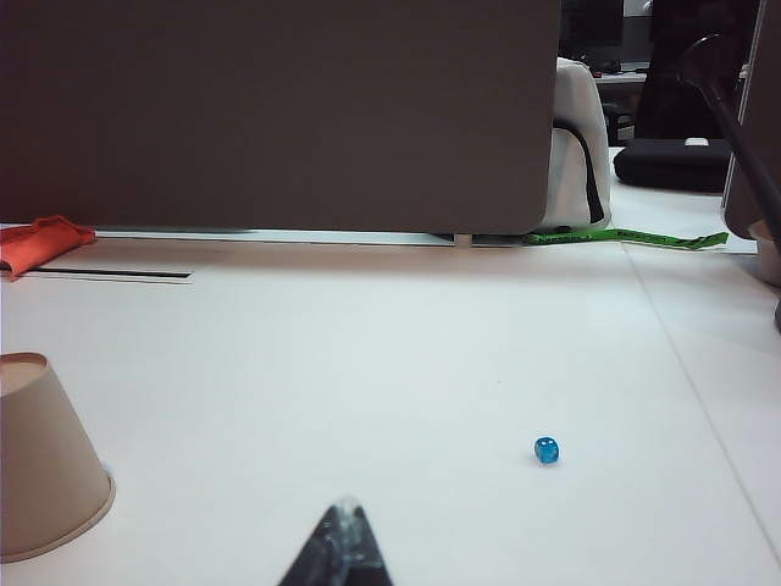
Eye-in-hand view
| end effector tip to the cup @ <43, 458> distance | 0.27 m |
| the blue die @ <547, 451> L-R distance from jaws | 0.10 m to the right |
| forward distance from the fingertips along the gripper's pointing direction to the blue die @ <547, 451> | 0.18 m |
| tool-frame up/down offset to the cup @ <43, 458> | 0.15 m down |
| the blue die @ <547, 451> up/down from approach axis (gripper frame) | 0.18 m down |
